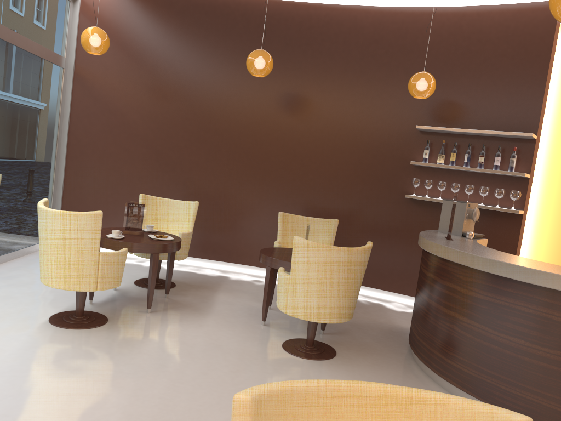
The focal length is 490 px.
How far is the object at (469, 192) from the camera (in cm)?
586.9
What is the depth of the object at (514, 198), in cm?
558.3
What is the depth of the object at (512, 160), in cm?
559.7
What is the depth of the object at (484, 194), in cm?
577.9
